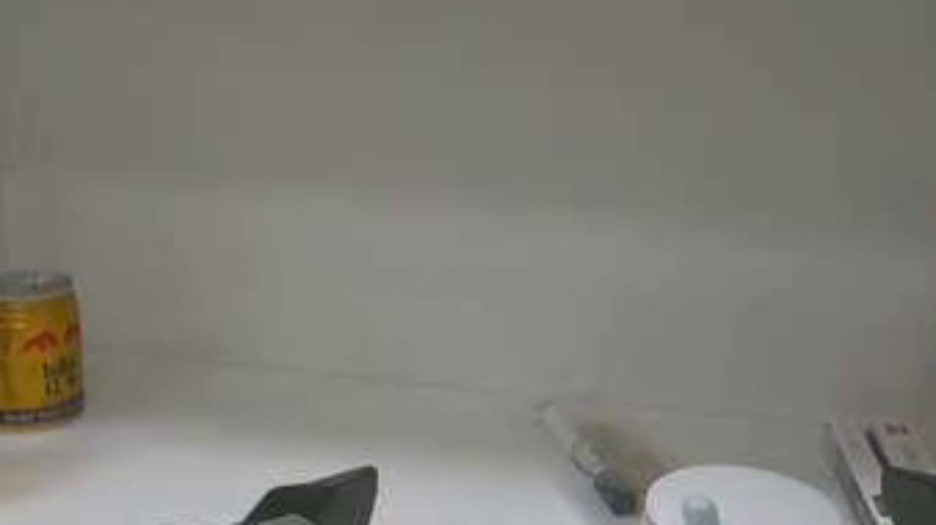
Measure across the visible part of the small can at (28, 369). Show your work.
Actual size ≈ 10.2 cm
Edges: (24, 271), (32, 429)
Size in pixels = √((32 - 24)² + (429 - 271)²) = 158 px
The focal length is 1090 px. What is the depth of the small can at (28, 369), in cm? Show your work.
Distance from the camera = focal length × actual size / size in pixels = 1090 × 10.2 / 158 = 70.4 cm
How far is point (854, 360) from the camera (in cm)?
78.1
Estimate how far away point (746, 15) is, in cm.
72.9
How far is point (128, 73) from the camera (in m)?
0.782
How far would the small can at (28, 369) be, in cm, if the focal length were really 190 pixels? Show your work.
Distance from the camera = focal length × actual size / size in pixels = 190 × 10.2 / 158 = 12.3 cm
